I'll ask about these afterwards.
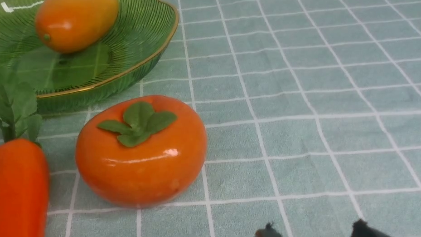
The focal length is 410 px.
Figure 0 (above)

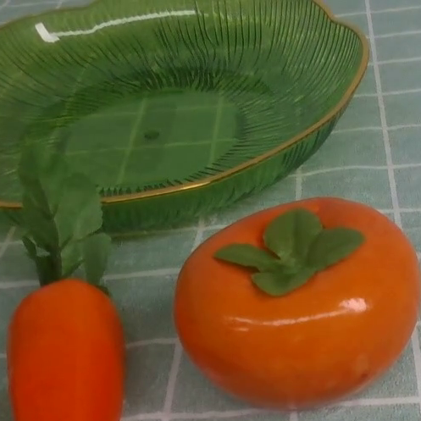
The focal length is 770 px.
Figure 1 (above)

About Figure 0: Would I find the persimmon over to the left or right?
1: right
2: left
2
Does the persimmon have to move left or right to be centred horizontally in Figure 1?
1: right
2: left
2
